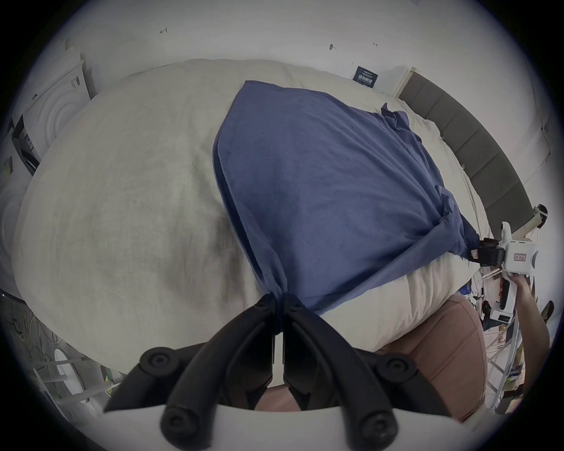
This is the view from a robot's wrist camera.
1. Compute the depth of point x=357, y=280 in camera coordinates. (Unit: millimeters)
Around 173 millimeters.
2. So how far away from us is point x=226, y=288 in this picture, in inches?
Around 5.6 inches.
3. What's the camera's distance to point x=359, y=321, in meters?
0.159 meters or so.
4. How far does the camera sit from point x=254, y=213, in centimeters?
It's about 17.7 centimeters away.
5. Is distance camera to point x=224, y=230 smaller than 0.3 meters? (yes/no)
Yes.
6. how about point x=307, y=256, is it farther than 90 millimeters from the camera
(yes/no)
Yes.
